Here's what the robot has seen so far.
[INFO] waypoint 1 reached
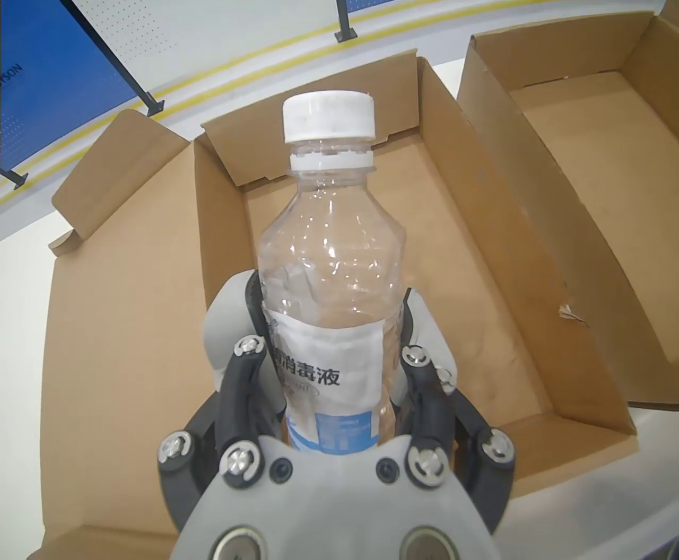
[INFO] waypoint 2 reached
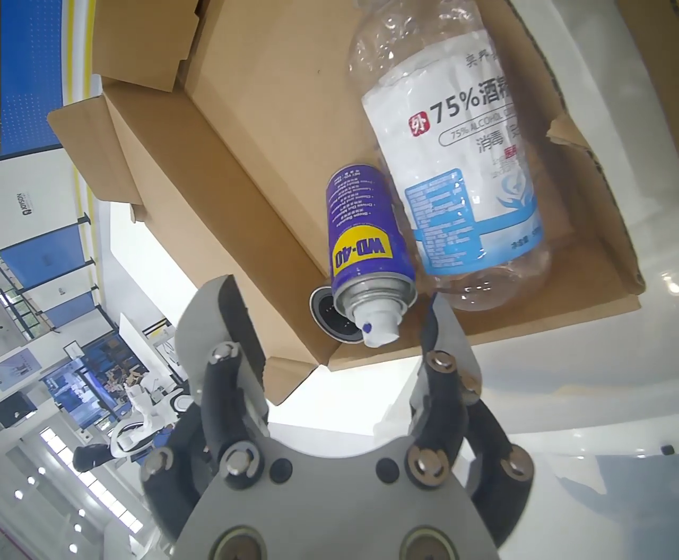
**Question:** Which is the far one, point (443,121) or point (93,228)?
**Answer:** point (93,228)

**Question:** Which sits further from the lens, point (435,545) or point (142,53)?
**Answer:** point (142,53)

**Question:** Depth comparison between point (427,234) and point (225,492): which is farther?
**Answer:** point (427,234)

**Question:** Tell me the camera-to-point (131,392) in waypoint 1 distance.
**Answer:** approx. 19.2 cm

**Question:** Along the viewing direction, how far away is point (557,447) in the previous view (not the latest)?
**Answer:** approx. 12.9 cm

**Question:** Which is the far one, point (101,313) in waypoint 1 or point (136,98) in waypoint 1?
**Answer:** point (136,98) in waypoint 1

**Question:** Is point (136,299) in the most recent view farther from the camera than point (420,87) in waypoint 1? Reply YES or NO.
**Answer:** YES

